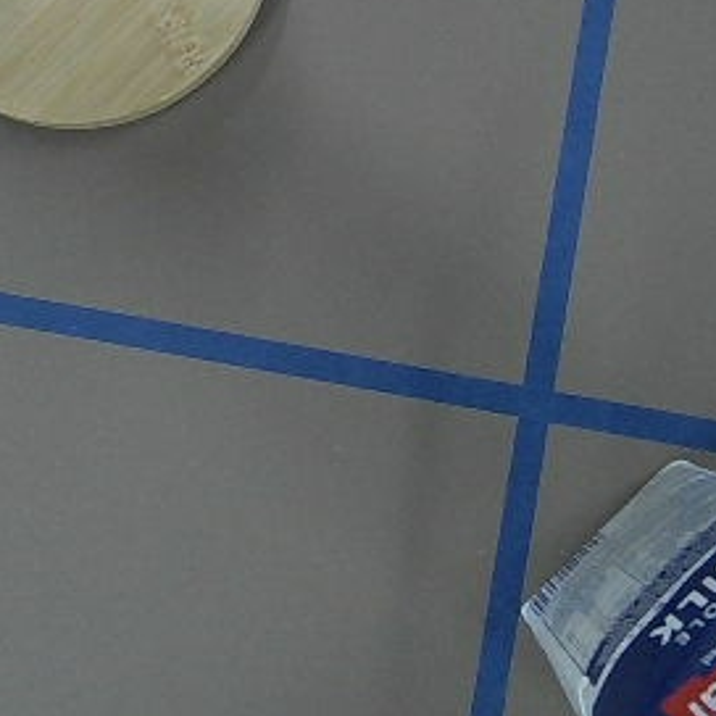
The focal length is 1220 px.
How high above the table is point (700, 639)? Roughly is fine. 5 in
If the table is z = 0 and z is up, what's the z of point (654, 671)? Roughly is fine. 5 in
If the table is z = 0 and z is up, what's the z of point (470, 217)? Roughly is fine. 0 in
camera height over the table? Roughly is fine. 15 in
